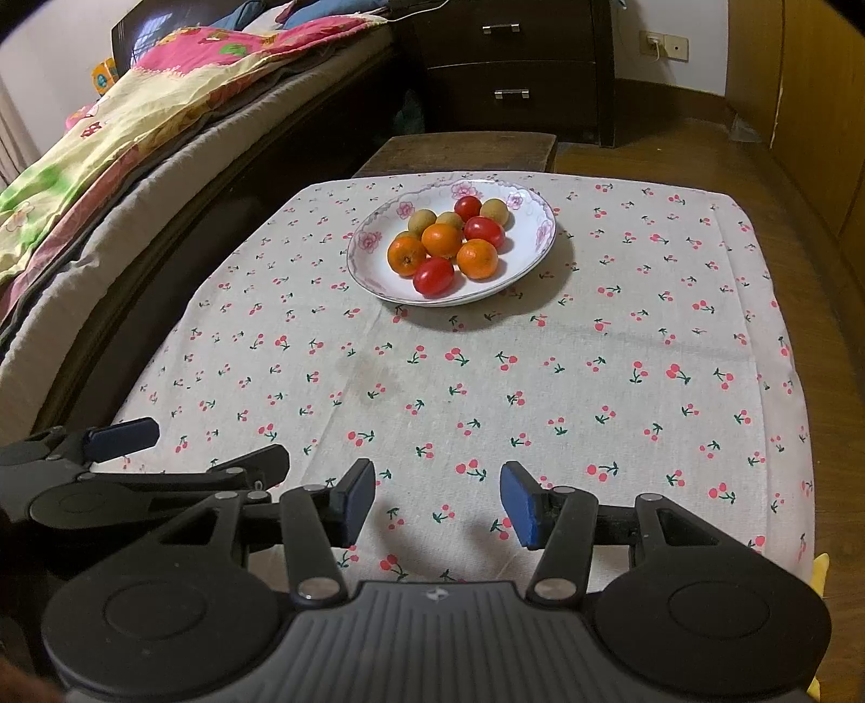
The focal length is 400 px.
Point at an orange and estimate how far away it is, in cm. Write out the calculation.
Location: (479, 257)
Edge pixels: (456, 259), (497, 259)
Size in the image = 497 − 456 = 41 px
Physical size ≈ 3.3 cm
Distance from the camera = focal length × physical size ÷ size in the image = 400 × 3.3 ÷ 41 = 32.2 cm
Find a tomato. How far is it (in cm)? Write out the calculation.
Location: (433, 277)
Edge pixels: (418, 292), (449, 261)
Size in the image = √((449 − 418)² + (292 − 261)²) = 44 px
Physical size ≈ 3.6 cm
Distance from the camera = focal length × physical size ÷ size in the image = 400 × 3.6 ÷ 44 = 32.7 cm
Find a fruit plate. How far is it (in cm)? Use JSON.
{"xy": [530, 230], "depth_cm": 33.9}
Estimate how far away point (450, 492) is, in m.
0.239
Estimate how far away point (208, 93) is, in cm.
40.4
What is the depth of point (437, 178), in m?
0.456
